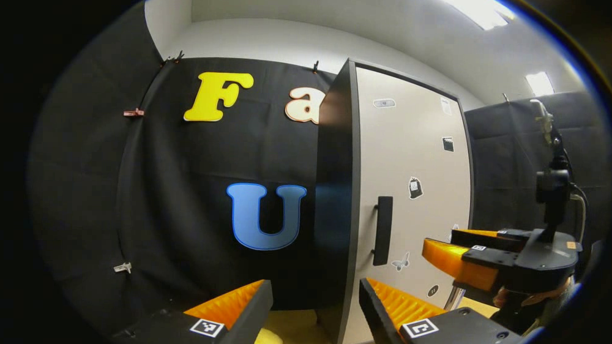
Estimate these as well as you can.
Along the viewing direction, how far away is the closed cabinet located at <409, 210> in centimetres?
36.1 centimeters.
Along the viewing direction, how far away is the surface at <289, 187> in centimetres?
79.7 centimeters.
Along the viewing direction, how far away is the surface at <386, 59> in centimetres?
132.3 centimeters.
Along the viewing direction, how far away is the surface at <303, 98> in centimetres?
91.5 centimeters.
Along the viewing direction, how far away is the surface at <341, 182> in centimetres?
42.1 centimeters.
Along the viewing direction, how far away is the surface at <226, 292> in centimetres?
63.6 centimeters.
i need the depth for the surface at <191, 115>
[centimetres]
71.3 centimeters.
